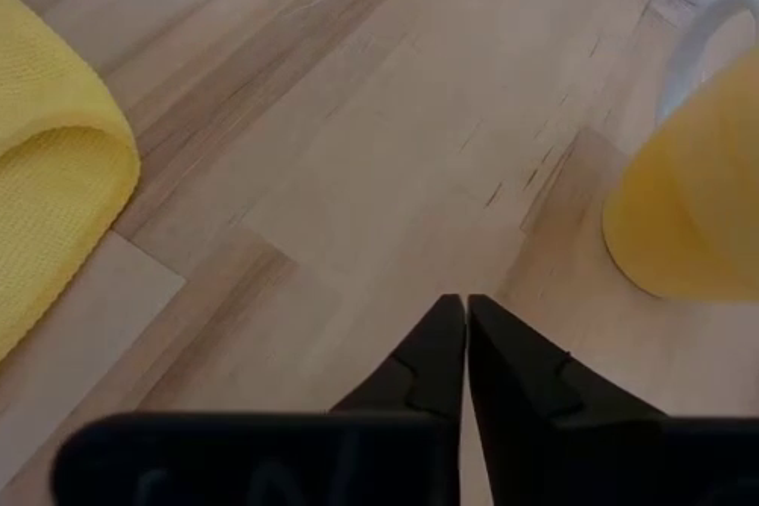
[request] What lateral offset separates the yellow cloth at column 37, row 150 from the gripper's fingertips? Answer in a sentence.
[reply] The left-right offset of the yellow cloth with respect to the end effector is 12.8 cm left.
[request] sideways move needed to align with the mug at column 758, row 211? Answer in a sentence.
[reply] The side offset from the fingertips to the mug at column 758, row 211 works out to 8.8 cm right.
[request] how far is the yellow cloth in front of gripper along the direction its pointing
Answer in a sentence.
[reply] Counting only the direction the gripper points, the yellow cloth is ahead of the jaw tips by 5.0 cm.
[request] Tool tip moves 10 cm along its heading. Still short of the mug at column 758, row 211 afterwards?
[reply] No
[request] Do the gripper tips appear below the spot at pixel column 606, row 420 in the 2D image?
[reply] No.
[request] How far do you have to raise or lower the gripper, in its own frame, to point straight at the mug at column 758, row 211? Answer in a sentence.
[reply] On the wrist cam picture, the mug at column 758, row 211 is away from where the fingers aim, vertically, by 1.4 cm up.
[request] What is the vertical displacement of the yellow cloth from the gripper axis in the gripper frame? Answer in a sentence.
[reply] In the gripper frame, the vertical correction needed to align with the yellow cloth is 3.0 cm up.
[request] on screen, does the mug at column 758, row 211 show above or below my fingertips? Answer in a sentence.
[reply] The mug at column 758, row 211 appears above the fingertips in the image.
